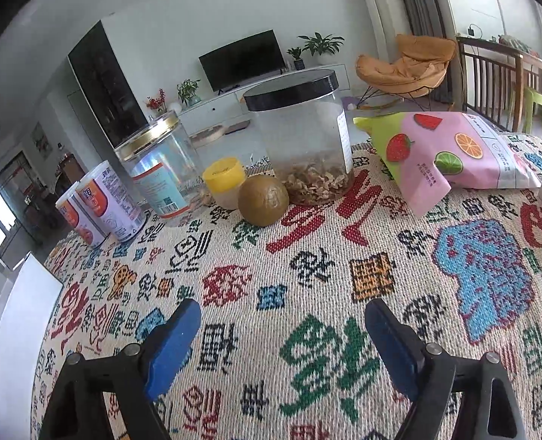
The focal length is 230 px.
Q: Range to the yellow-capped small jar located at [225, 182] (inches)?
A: Maybe 9.6in.
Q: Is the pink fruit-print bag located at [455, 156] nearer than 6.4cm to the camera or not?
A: no
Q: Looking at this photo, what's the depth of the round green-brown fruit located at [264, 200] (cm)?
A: Its depth is about 20.4cm.
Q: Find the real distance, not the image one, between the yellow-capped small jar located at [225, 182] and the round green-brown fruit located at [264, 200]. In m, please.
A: Close to 0.063m.
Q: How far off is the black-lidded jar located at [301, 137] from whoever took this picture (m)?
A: Maybe 0.192m.
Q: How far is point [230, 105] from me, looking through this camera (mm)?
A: I'd say 2337mm.
